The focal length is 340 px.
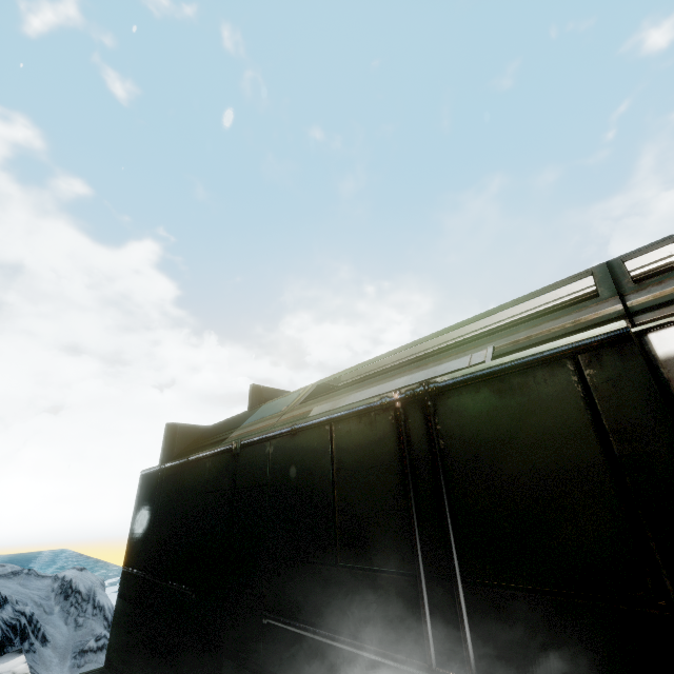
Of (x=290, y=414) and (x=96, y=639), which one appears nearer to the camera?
(x=290, y=414)

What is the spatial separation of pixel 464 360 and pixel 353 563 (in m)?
1.62

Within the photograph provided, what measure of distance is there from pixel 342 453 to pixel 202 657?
262 centimetres

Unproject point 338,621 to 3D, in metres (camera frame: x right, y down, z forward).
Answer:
(0.01, 1.87, 2.22)

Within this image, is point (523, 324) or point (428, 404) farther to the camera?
point (523, 324)

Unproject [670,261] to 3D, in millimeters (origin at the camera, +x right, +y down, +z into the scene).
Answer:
(2647, -598, 2676)

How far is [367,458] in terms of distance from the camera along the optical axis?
2.40 metres

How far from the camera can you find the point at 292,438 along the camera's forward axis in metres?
3.10

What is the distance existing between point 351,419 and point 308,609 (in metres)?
1.37

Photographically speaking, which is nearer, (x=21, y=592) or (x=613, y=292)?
(x=613, y=292)

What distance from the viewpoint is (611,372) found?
1515 mm

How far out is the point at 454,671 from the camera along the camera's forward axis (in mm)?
1654

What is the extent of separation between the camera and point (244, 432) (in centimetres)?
482

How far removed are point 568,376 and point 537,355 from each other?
0.57ft

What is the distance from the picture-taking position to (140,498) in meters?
5.77

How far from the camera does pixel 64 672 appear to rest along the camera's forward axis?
6.86 meters

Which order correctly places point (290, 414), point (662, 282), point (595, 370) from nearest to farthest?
point (595, 370)
point (662, 282)
point (290, 414)

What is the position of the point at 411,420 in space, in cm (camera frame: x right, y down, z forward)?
(49, 55, 222)

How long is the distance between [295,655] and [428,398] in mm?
2089

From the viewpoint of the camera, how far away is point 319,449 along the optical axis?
9.16 feet

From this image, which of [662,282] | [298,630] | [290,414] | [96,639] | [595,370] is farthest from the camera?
[96,639]

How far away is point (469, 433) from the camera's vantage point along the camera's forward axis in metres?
1.91

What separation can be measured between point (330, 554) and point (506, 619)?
1222 millimetres
